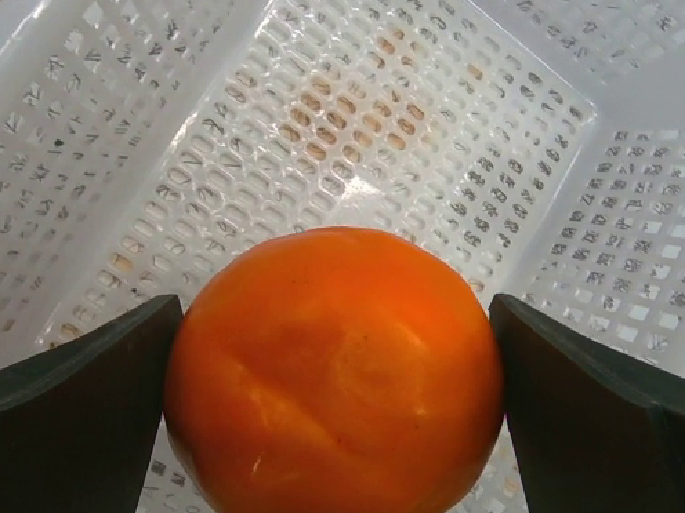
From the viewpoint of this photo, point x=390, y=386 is 10.8 cm away.
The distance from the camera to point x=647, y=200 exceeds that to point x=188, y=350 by 14.2 cm.
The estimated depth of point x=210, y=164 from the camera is 26.0 cm.
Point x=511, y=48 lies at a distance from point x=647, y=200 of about 10.9 cm.
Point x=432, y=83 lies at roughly 28.9 cm from the camera.
